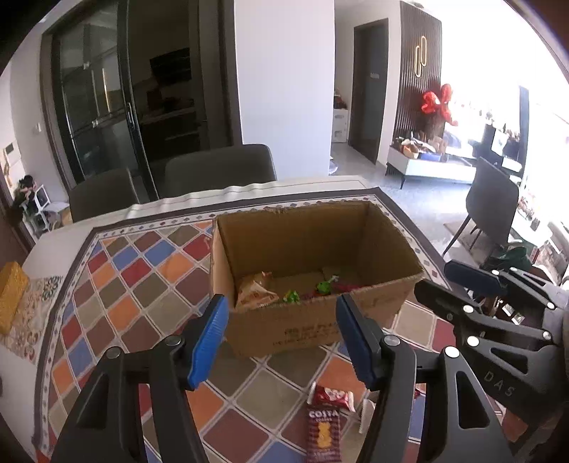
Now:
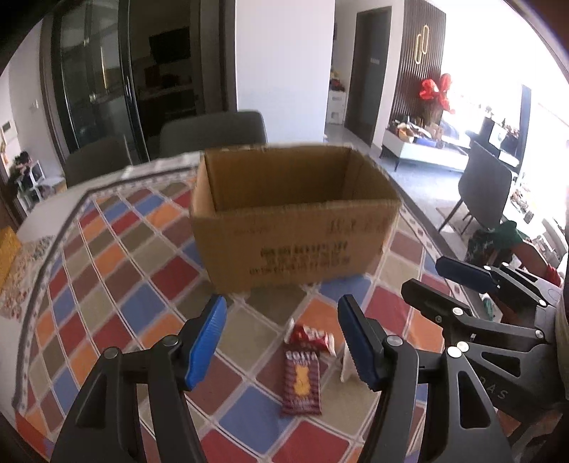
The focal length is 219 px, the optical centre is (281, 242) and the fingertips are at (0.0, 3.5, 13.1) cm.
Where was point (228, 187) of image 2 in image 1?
[244, 249]
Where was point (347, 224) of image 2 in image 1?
[369, 302]
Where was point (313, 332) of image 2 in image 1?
[334, 393]
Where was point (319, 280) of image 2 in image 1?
[338, 340]
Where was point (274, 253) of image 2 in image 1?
[298, 331]
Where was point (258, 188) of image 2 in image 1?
[275, 249]
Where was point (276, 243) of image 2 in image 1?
[300, 323]
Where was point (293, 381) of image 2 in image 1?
[316, 436]
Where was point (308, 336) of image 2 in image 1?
[329, 397]
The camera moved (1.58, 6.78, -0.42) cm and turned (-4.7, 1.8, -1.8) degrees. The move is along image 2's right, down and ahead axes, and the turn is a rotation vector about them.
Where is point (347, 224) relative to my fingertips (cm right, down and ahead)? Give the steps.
Match in image 1: (369, 302)
Lens distortion: too large to triangulate
Depth by eye ≈ 22.6 cm
Right of the camera ≈ 7.1 cm
Down from the camera ≈ -1.8 cm
Offset = (right, down, depth) - fingertips = (7.1, -1.8, 22.6) - (0.0, 3.5, 13.1) = (7.1, -5.3, 9.5) cm
Between the fingers? no
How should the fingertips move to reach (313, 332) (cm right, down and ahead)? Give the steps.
Match in image 1: (334, 393)
Lens distortion: too large to triangulate
Depth by eye ≈ 24.7 cm
Right of the camera ≈ 3.8 cm
Down from the camera ≈ 10.9 cm
Offset = (right, down, depth) - fingertips = (3.8, 10.9, 24.7) - (0.0, 3.5, 13.1) = (3.8, 7.4, 11.6) cm
Between the fingers? no
